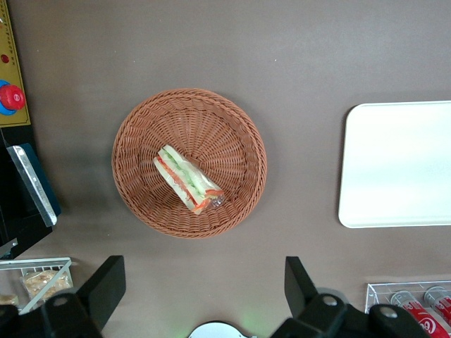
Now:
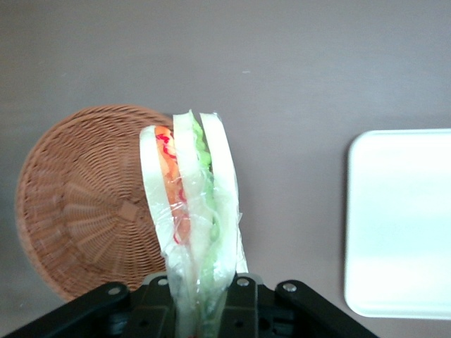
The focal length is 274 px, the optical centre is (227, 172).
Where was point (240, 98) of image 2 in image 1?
[271, 80]
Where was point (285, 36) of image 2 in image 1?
[305, 33]
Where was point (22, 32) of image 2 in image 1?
[100, 28]
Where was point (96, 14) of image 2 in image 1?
[159, 13]
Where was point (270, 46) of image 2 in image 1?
[294, 40]
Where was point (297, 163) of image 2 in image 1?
[310, 126]
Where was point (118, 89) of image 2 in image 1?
[179, 73]
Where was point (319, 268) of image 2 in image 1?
[322, 199]
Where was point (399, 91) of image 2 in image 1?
[383, 74]
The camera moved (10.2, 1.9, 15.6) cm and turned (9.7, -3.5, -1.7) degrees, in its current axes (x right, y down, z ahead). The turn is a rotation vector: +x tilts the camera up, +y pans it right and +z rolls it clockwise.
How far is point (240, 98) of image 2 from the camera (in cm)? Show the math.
Match in image 1: (271, 80)
Lens distortion: small
With the camera's turn undone = (271, 80) rotated by (-9.7, 3.5, 1.7) degrees = (288, 130)
Disparity in x = 288 - 240 = 48 px
Pixels from centre = 288 - 227 = 61 px
Depth = (focal length * move right - pixels from centre * move ahead) / disparity = (274 * 10.2 - 61 * 15.6) / 48 = (2794.8 - 951.6) / 48 = 1843.2 / 48 = 38.4 cm
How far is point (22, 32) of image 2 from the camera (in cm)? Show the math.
Match in image 1: (100, 28)
Lens distortion: small
With the camera's turn undone = (100, 28) rotated by (-9.7, 3.5, 1.7) degrees = (131, 82)
Disparity in x = 131 - 22 = 109 px
Pixels from centre = 131 - 227 = -96 px
Depth = (focal length * move right - pixels from centre * move ahead) / disparity = (274 * 10.2 - (-96) * 15.6) / 109 = (2794.8 - (-1497.6)) / 109 = 4292.4 / 109 = 39.4 cm
